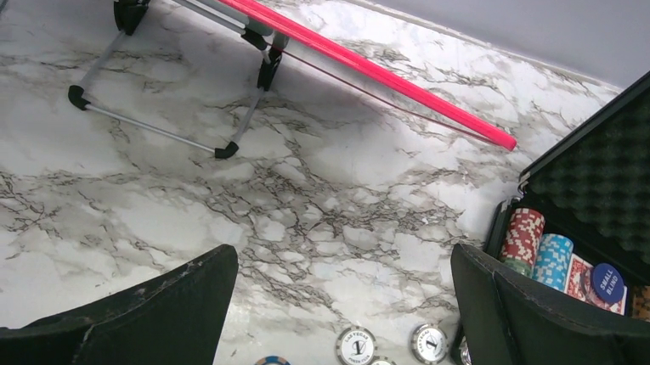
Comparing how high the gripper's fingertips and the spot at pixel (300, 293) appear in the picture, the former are higher.
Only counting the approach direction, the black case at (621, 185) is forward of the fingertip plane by 19 centimeters.
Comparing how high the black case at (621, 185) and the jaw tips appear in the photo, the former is higher.
